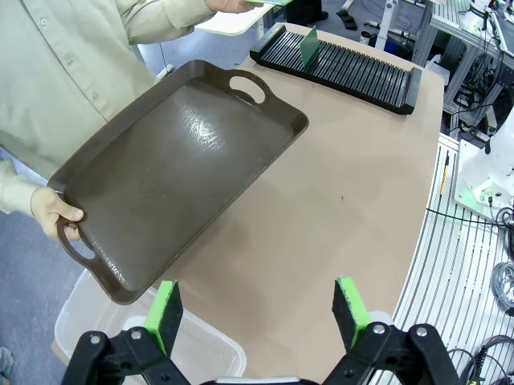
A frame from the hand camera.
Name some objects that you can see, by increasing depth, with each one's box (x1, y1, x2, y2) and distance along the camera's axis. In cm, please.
1. clear plastic container: [55, 270, 247, 385], 47.3 cm
2. black slotted rack: [250, 23, 422, 115], 70.2 cm
3. green rectangular plate: [300, 26, 320, 68], 74.1 cm

